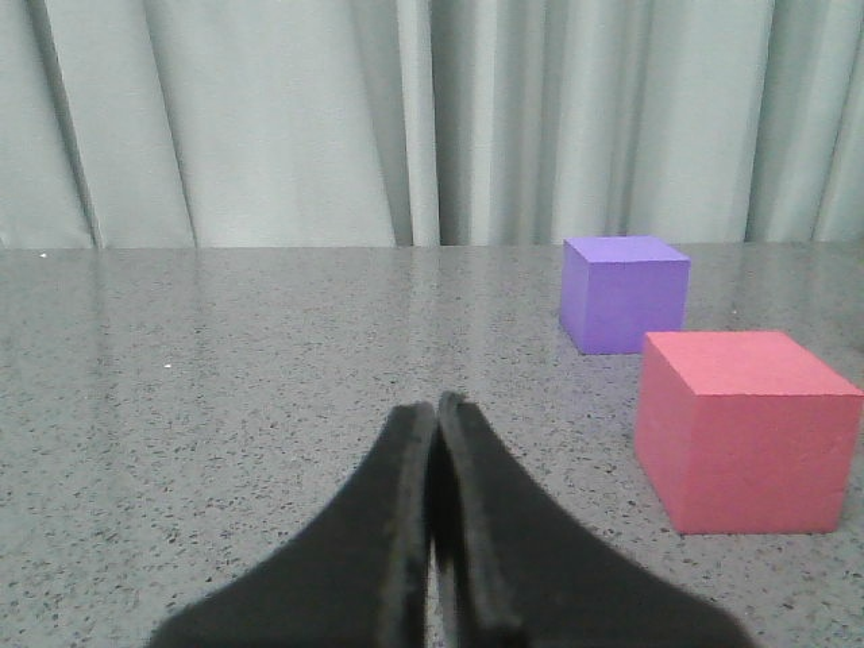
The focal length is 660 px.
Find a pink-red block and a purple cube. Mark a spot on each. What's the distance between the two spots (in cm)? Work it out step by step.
Pink-red block: pixel (748, 421), depth: about 23.7 cm
Purple cube: pixel (623, 282), depth: about 39.4 cm
Offset in the image plane: about 5.2 cm
Depth offset = 39.4 - 23.7 = 15.7 cm
Distance = sqrt(offset in the image plane^2 + depth offset^2) = sqrt(5.2^2 + 15.7^2) = 16.5 cm
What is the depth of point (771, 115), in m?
0.654
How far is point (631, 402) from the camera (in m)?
0.350
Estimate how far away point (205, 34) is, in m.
0.596
